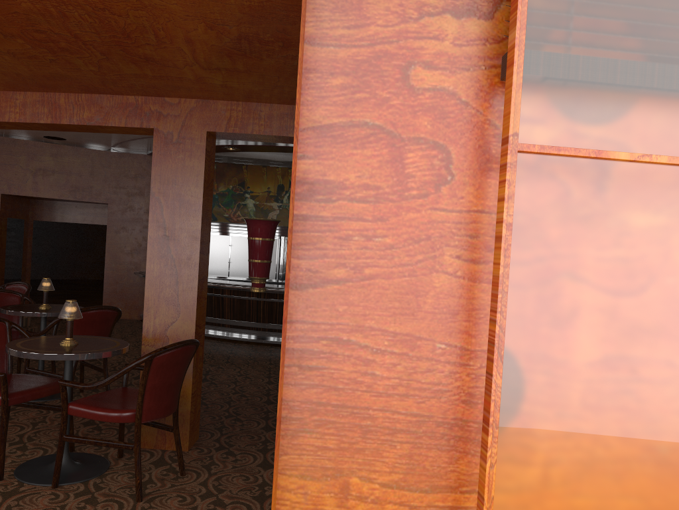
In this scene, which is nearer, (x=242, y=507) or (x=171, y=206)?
(x=242, y=507)

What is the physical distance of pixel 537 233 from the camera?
1228 mm

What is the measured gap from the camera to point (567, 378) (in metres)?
1.24

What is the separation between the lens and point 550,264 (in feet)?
4.04

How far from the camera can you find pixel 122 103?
376 centimetres

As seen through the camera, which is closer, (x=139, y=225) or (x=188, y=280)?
(x=188, y=280)

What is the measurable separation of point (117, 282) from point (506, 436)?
12.5m

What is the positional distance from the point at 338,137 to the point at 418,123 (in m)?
0.18

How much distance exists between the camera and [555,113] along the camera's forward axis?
4.02 ft

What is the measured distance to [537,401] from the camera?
124 cm

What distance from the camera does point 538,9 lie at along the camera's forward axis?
3.99 ft

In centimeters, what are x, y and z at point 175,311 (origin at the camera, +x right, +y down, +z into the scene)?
(-105, 31, 376)

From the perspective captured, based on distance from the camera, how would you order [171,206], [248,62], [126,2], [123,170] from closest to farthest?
[126,2], [248,62], [171,206], [123,170]

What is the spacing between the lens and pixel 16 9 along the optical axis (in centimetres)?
241

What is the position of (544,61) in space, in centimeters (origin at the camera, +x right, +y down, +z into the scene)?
(43, -42, 122)

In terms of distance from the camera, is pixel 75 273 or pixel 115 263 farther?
pixel 75 273

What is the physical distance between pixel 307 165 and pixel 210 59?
1888mm

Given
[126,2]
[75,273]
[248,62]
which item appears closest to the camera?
[126,2]

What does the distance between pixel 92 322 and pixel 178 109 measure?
71.5 inches

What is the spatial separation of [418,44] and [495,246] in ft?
1.57

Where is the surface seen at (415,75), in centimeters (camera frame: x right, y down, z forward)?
(17, -42, 130)

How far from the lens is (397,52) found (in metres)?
1.30

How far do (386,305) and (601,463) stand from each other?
0.57m
